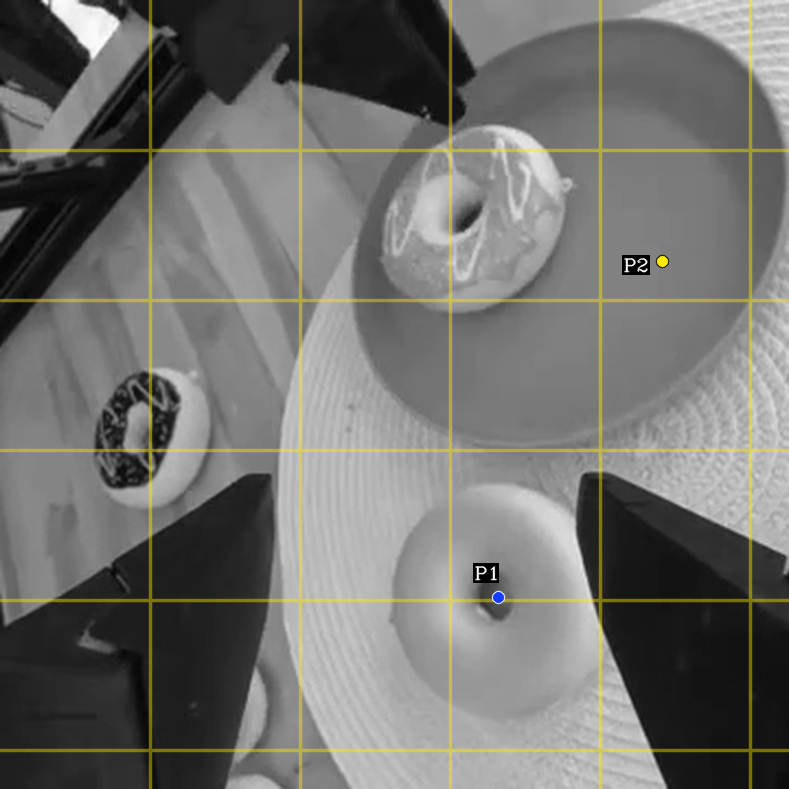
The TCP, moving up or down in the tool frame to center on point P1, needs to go 4.0 inches down.
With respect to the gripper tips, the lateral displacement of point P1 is 1.3 inches to the right.
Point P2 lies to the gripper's right.
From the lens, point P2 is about 10.7 inches away.
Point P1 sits 10.1 inches from the camera.
